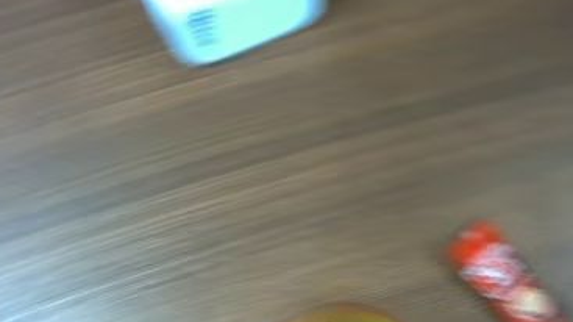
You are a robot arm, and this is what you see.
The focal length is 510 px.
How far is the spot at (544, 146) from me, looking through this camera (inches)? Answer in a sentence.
The camera sees the spot at (544, 146) at a depth of 11.7in.
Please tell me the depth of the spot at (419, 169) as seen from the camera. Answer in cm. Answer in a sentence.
The distance between the lens and the spot at (419, 169) is 30.1cm.
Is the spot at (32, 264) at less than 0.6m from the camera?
yes
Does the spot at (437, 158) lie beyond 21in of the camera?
no
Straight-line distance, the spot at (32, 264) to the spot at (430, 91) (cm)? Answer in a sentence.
From the spot at (32, 264) to the spot at (430, 91) it is 26.1cm.
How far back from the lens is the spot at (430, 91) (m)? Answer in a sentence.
The distance between the lens and the spot at (430, 91) is 0.315m.
